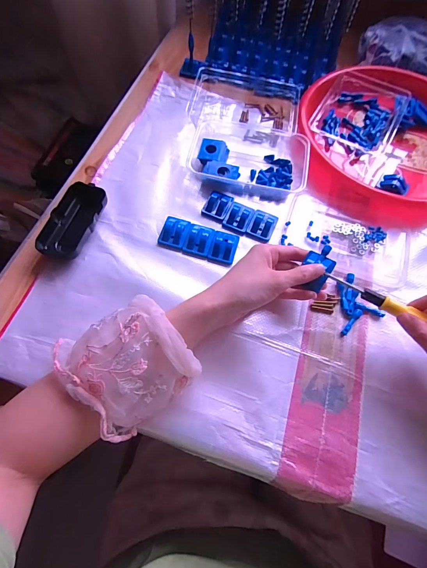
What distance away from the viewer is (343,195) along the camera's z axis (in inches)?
18.09

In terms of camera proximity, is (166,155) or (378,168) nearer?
(166,155)

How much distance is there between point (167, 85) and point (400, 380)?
0.579 metres

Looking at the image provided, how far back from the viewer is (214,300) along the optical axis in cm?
30.1

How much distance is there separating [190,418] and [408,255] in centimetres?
35.6

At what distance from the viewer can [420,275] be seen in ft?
1.343

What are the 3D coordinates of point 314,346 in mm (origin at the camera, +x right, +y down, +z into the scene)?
(118, 73, 358)

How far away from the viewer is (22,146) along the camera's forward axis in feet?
3.379

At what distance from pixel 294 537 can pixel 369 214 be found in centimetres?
46.6

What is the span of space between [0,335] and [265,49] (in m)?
0.654

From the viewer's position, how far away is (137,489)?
1.539ft

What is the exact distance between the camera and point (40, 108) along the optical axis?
98.5 cm

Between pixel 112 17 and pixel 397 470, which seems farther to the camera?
pixel 112 17

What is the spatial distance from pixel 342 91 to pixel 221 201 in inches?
13.29

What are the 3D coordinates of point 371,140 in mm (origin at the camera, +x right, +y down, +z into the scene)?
(259, -236, 501)

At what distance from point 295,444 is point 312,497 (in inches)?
2.19

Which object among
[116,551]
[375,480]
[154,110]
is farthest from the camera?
[154,110]

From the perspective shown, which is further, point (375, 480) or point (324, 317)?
point (324, 317)

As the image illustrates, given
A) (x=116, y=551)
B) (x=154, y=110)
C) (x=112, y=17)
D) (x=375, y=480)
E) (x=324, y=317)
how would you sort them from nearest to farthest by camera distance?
(x=375, y=480) → (x=324, y=317) → (x=116, y=551) → (x=154, y=110) → (x=112, y=17)

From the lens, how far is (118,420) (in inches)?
10.69

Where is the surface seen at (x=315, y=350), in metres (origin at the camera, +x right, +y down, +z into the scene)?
(0.119, 0.077, 0.356)

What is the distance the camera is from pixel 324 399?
1.088ft

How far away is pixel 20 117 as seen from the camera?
3.323ft
